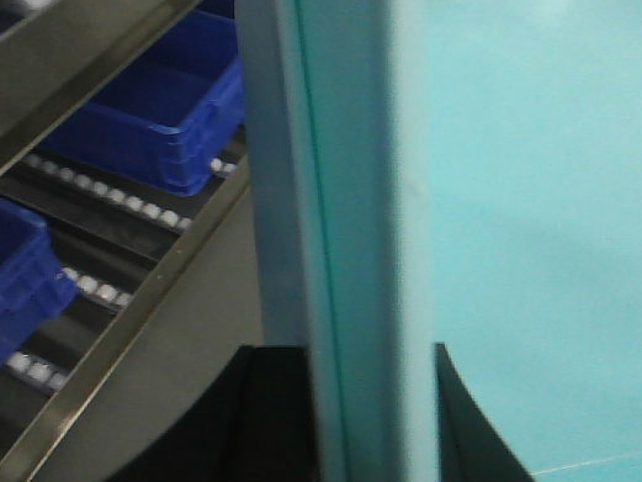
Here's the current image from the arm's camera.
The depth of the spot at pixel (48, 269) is 0.827 meters.
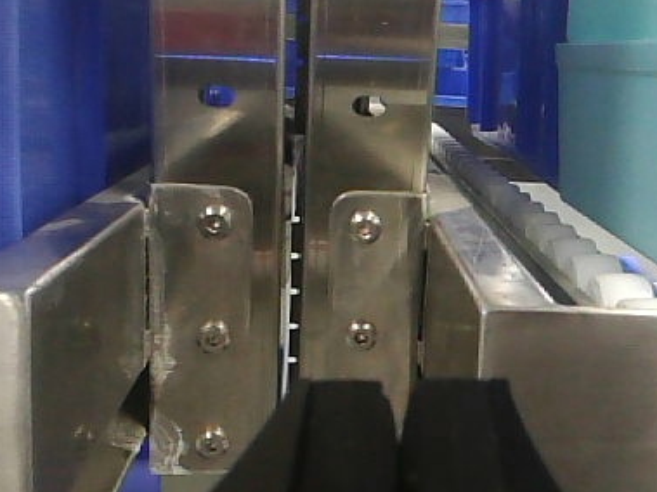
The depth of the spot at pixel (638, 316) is 0.234 meters.
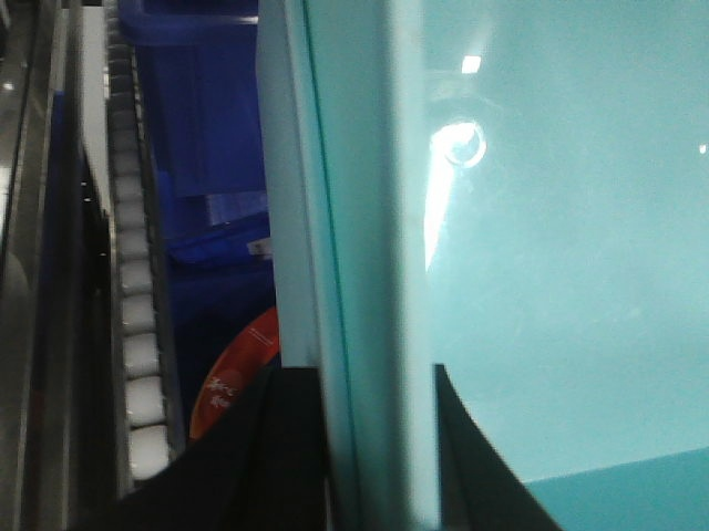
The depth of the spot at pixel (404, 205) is 0.074 meters.
